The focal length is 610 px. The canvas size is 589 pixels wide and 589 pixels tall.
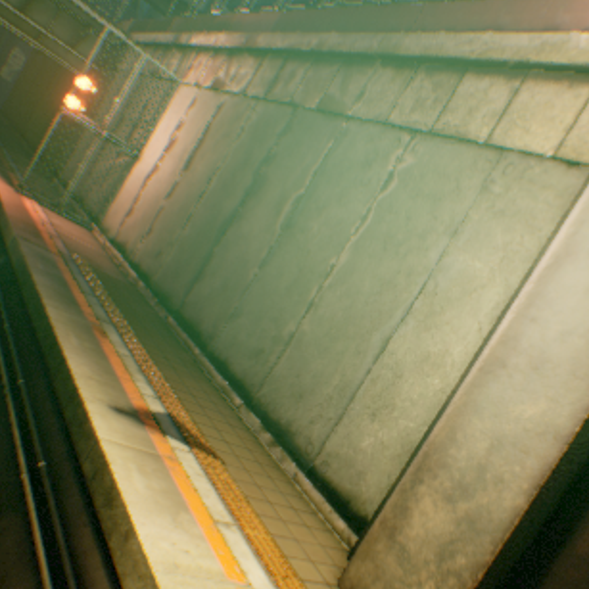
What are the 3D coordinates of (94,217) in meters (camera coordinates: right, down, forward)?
(-5.71, -2.07, 20.71)

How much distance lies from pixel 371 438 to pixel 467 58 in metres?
5.35

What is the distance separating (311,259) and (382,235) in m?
1.53

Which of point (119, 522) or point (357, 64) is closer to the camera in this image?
point (119, 522)

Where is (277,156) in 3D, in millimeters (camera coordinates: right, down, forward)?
(-190, -2515, 12548)

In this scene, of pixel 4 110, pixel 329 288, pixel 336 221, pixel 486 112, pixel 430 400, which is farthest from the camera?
pixel 4 110

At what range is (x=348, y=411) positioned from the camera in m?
7.64

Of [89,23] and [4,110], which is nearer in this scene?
[89,23]

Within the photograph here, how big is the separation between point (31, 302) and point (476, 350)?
6877 millimetres

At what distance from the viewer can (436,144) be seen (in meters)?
8.69

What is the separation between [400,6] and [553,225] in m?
6.87

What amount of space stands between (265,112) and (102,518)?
10287mm

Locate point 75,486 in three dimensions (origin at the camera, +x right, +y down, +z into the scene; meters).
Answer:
(-1.99, 1.84, 6.06)

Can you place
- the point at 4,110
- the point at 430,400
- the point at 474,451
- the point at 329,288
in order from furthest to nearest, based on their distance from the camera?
the point at 4,110 → the point at 329,288 → the point at 430,400 → the point at 474,451

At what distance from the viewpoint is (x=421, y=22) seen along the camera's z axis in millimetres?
10885

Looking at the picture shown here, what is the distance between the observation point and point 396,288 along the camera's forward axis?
8010 mm

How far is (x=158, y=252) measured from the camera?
50.3ft

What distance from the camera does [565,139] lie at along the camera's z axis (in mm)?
6777

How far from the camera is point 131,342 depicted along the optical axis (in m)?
9.90

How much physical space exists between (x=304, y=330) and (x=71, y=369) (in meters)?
3.14

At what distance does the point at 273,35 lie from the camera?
1488 cm

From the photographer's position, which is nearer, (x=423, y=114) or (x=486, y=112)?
(x=486, y=112)

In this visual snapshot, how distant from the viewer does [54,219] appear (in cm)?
1776
